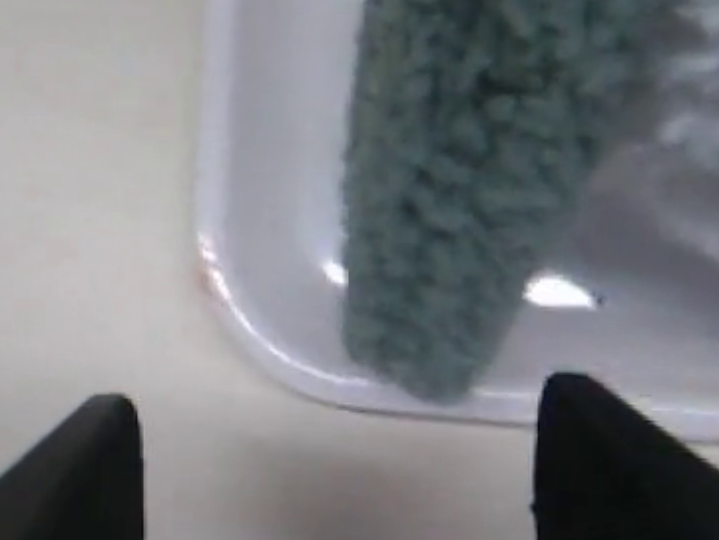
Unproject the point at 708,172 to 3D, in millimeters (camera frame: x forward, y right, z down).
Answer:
(119, 41, -12)

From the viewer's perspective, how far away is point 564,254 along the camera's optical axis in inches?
7.17

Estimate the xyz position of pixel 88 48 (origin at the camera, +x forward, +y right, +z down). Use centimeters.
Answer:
(20.0, -5.6, -4.6)

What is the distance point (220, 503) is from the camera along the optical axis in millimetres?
188

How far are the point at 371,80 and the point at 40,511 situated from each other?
0.210 ft

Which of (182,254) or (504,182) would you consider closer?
(504,182)

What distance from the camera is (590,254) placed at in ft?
0.592

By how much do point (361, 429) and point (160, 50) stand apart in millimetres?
87

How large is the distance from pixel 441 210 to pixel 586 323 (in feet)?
0.228

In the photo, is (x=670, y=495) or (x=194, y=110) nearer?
(x=670, y=495)

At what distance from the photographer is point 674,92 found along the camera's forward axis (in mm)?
111

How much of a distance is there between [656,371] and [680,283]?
0.017m

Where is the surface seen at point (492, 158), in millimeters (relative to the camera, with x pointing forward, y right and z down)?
(117, 16, -13)

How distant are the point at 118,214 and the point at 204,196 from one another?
0.019 meters

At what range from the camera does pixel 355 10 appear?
0.198m

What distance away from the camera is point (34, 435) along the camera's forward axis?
19.1cm

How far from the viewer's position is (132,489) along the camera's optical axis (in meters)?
0.110

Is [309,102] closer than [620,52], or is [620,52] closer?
[620,52]

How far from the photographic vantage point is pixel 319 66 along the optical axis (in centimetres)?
19.6

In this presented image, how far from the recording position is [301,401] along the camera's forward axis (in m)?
0.190

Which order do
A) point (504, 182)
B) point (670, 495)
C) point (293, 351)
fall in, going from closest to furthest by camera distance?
point (670, 495) < point (504, 182) < point (293, 351)

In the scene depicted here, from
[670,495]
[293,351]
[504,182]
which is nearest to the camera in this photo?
[670,495]

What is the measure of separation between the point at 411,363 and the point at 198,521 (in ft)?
0.201
